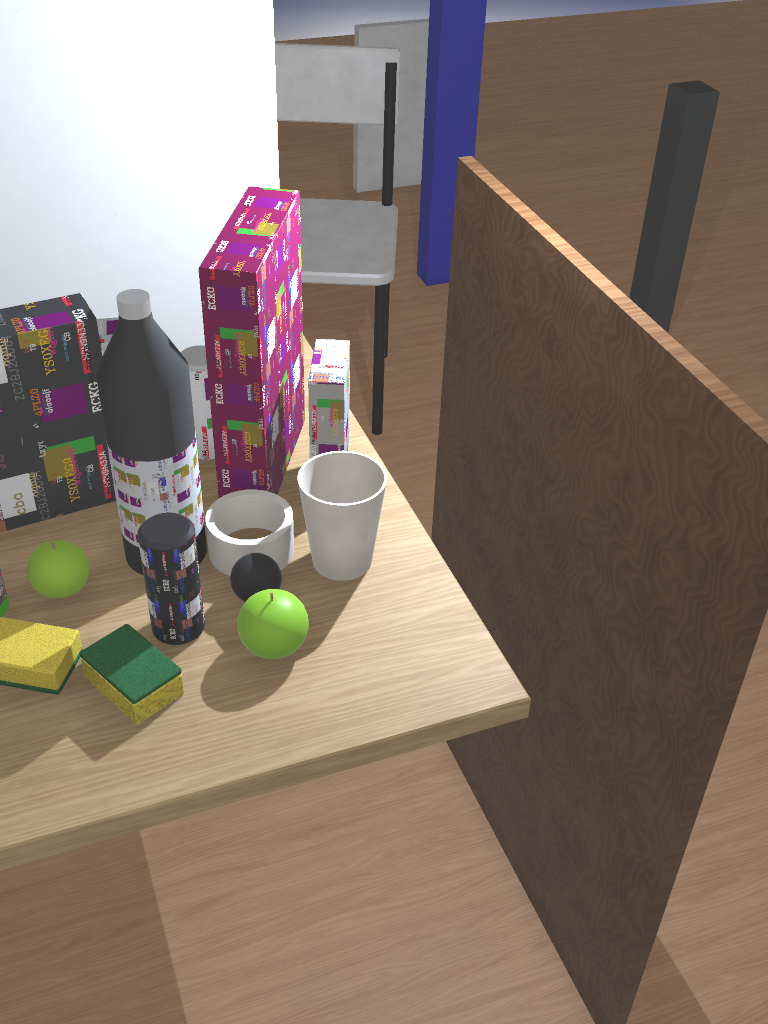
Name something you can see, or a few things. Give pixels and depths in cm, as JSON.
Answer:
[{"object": "box", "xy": [329, 397], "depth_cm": 118.5}, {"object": "sponge", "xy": [132, 673], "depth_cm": 103.2}]

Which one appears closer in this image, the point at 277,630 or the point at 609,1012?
the point at 277,630

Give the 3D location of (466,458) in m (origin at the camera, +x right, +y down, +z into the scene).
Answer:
(0.128, -0.083, 1.723)

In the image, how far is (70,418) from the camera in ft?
3.905

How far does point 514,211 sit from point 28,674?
0.807 metres

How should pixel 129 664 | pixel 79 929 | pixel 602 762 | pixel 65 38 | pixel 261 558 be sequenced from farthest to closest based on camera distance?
pixel 79 929 > pixel 602 762 > pixel 65 38 > pixel 261 558 > pixel 129 664

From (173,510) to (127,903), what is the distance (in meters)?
0.990

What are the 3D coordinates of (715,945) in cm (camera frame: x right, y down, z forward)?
(54.1, 70.7, 181.6)

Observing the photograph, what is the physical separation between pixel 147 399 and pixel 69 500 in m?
0.265

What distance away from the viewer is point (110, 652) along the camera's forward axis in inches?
41.42

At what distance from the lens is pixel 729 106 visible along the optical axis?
487.8 centimetres

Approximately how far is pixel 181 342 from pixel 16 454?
532mm

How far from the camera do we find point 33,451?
1.193 metres

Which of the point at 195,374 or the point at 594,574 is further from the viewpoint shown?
the point at 594,574

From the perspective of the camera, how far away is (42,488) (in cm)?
122.5

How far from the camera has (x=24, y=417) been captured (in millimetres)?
1164

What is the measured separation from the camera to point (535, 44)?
5.491 m

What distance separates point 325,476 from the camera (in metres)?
1.184
